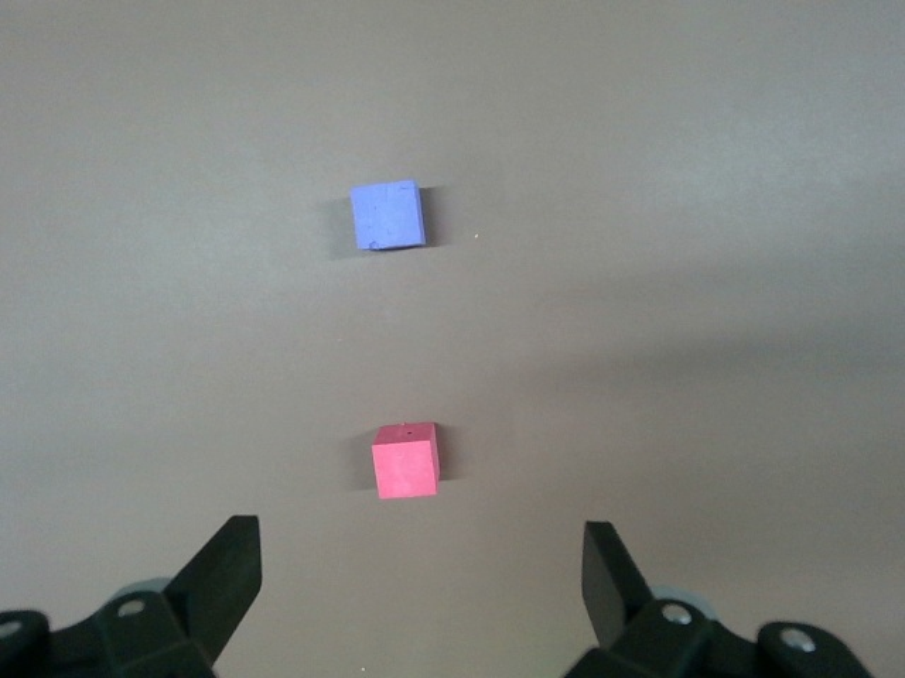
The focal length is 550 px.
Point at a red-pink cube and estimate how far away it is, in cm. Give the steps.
Position in the image: (406, 461)
Edge pixels: (402, 424), (409, 497)
Size in pixels = sqrt((409 - 402)^2 + (497 - 424)^2) = 73 px
Physical size ≈ 7.8 cm
Depth = focal length * physical size / size in pixels = 550 * 7.8 / 73 = 58.8 cm
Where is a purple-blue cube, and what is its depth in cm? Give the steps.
Position in the image: (385, 215)
Edge pixels: (354, 220), (422, 212)
Size in pixels = sqrt((422 - 354)^2 + (220 - 212)^2) = 68 px
Physical size ≈ 6.5 cm
Depth = focal length * physical size / size in pixels = 550 * 6.5 / 68 = 52.6 cm
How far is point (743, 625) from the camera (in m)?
0.64
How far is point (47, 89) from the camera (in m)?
0.55
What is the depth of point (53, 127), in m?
0.56
